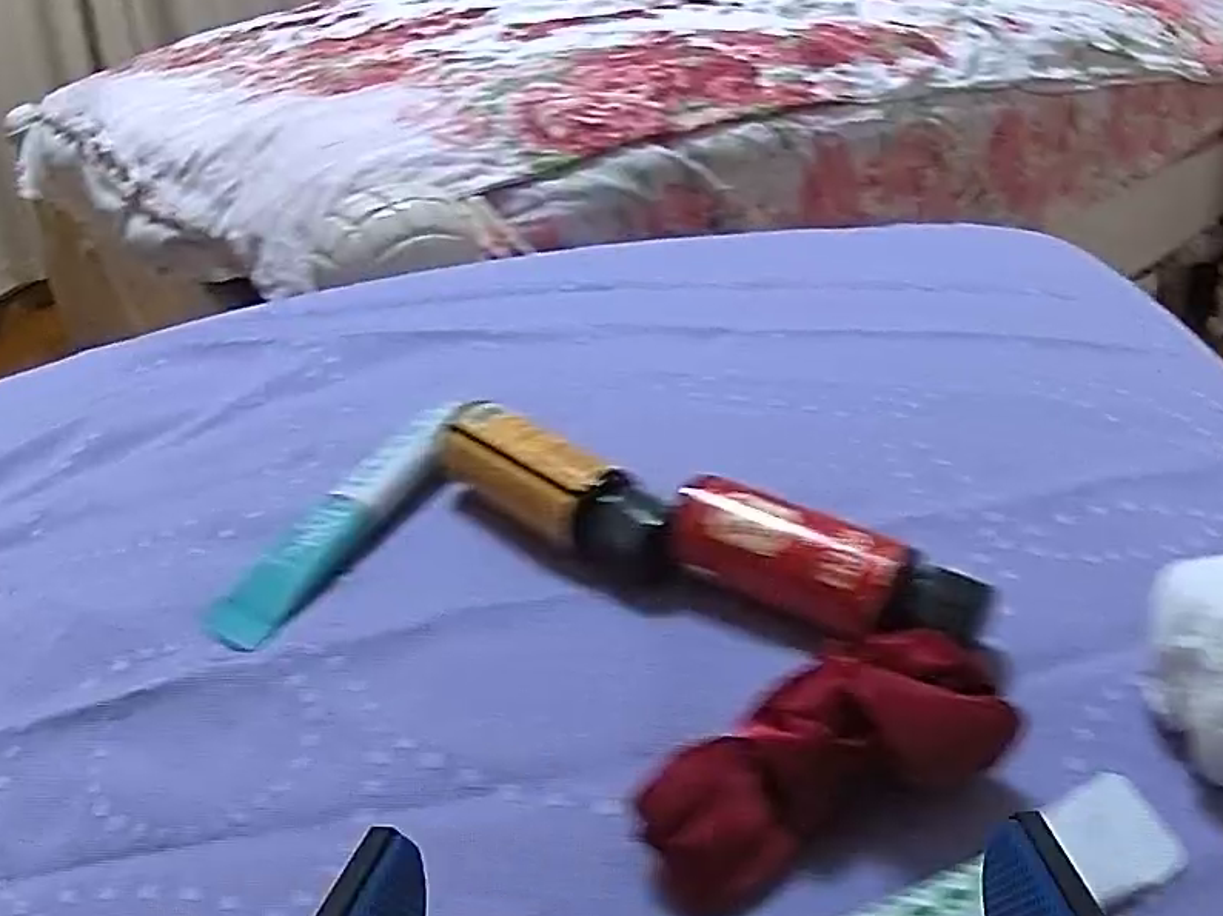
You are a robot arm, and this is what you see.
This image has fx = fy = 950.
Holding the camera still, in which sideways direction must the red-labelled bottle be moved to be centred in the image? Left.
At a 4cm opening, is the red-labelled bottle narrow enough for the gripper fingers? Yep.
